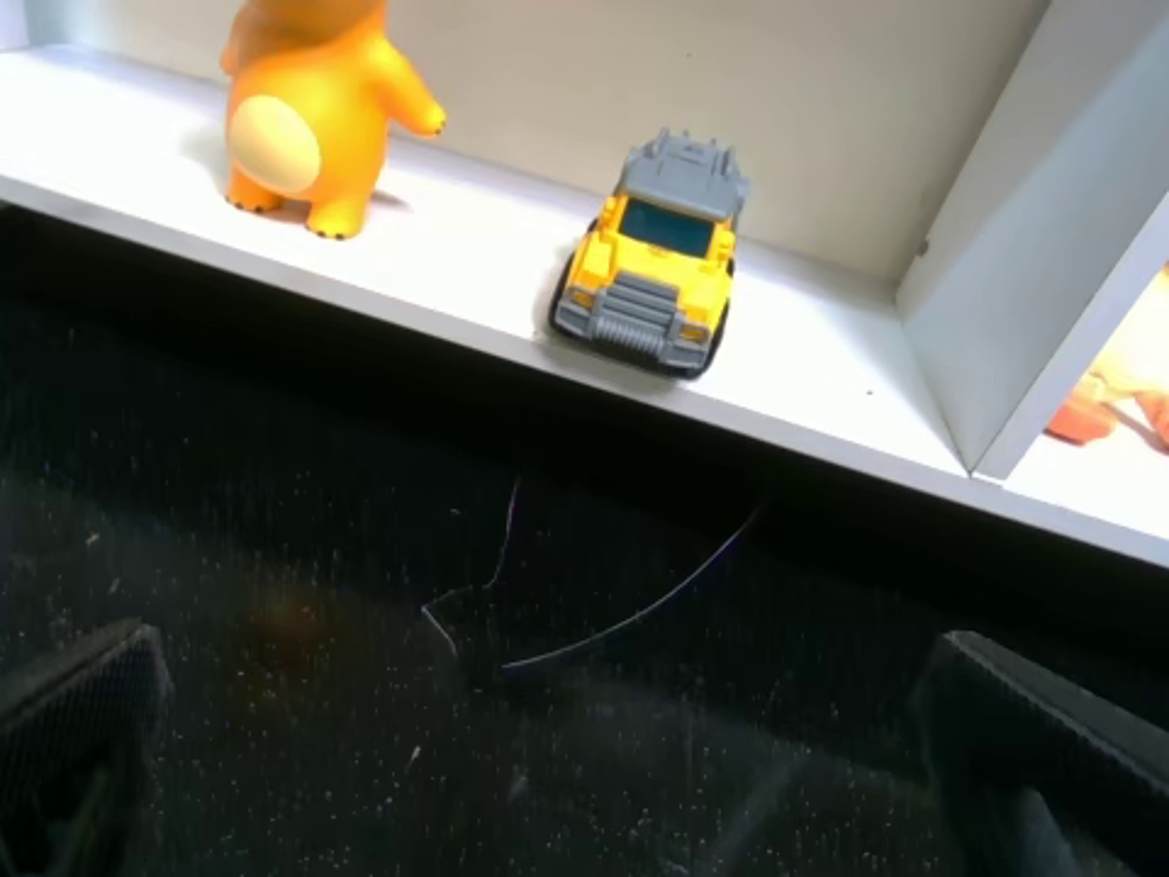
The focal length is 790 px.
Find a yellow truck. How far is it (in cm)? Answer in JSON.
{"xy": [644, 291], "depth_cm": 26.7}
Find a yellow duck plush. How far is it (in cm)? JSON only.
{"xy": [1136, 373], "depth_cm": 32.2}
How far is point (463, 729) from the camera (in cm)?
26.5
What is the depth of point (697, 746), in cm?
27.7
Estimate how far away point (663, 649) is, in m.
0.312
